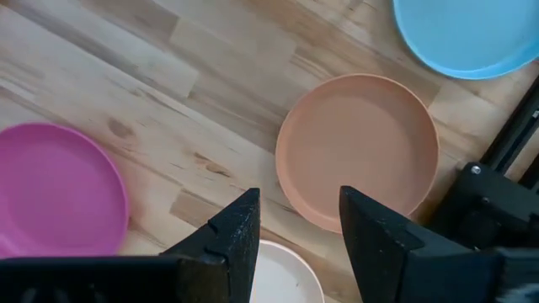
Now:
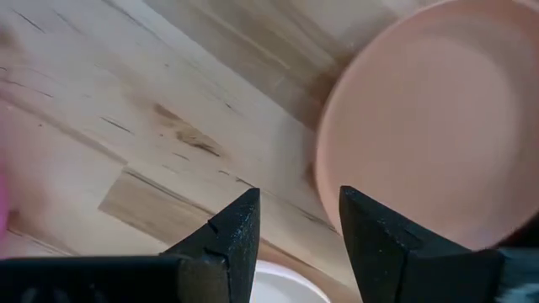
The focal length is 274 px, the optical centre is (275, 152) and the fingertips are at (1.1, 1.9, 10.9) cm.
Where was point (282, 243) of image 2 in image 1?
[273, 227]
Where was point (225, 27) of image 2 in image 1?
[226, 112]
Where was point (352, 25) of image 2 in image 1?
[287, 99]
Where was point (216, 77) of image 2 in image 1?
[223, 135]
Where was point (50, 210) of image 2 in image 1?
[146, 216]
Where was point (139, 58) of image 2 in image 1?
[186, 131]
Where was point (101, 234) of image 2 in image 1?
[171, 228]
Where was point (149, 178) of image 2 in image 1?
[195, 193]
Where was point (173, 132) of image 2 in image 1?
[204, 166]
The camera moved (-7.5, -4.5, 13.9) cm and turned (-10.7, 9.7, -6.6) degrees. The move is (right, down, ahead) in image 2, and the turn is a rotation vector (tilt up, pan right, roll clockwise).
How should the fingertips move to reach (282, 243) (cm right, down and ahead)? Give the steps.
In image 1: (273, 227)
Lens distortion: small
Without the rotation = (273, 227) rotated by (10.7, -9.7, 6.6) degrees = (221, 172)
Shift in y = 172 - 243 = -71 px
Pixels from centre = 172 - 152 = 20 px
Depth = (focal length × move down - pixels from centre × move ahead) / shift = (274 × (-4.5) - 20 × 13.9) / (-71) = (-1233 - 278) / (-71) = -1511 / (-71) = 21.3 cm
Right of the camera = (x - centre x) × depth / focal length = (282 - 275) × 21.3 / 274 = 0.5 cm
Down from the camera = (y - centre y) × depth / focal length = (243 - 152) × 21.3 / 274 = 7.1 cm
Offset = (right, down, depth) - fingertips = (0.5, 7.1, 21.3) - (1.1, 1.9, 10.9) = (-0.6, 5.2, 10.4) cm
Between the fingers? no
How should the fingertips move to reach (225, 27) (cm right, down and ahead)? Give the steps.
In image 1: (226, 112)
Lens distortion: small
Without the rotation = (226, 112) rotated by (10.7, -9.7, 6.6) degrees = (181, 46)
Shift in x = 181 - 225 = -44 px
Pixels from centre = 181 - 275 = -94 px
Depth = (focal length × move right - pixels from centre × move ahead) / shift = (274 × (-7.5) - (-94) × 13.9) / (-44) = (-2055 - (-1306.6)) / (-44) = -748.4 / (-44) = 17.0 cm
Right of the camera = (x - centre x) × depth / focal length = (225 - 275) × 17.0 / 274 = -3.1 cm
Down from the camera = (y - centre y) × depth / focal length = (27 - 152) × 17.0 / 274 = -7.8 cm
Offset = (right, down, depth) - fingertips = (-3.1, -7.8, 17.0) - (1.1, 1.9, 10.9) = (-4.2, -9.7, 6.1) cm
Between the fingers? no
